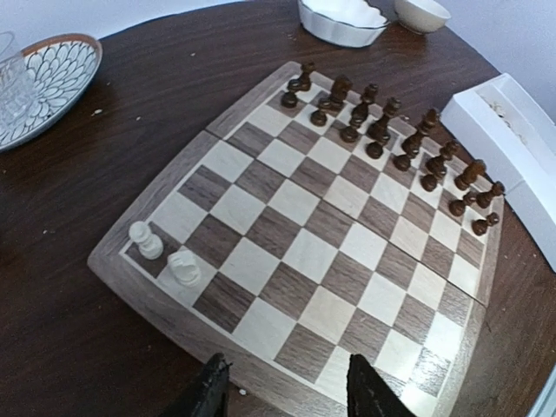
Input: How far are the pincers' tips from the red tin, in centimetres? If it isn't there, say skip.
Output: skip
Input: Can you tell me how I should move the hand, sideways, vertically and forward or back, to get to the patterned plate at x=52, y=74, in centimetres? Positive means right and up and forward. If it isn't there, say skip.
Output: (-30.8, +14.7, +25.2)
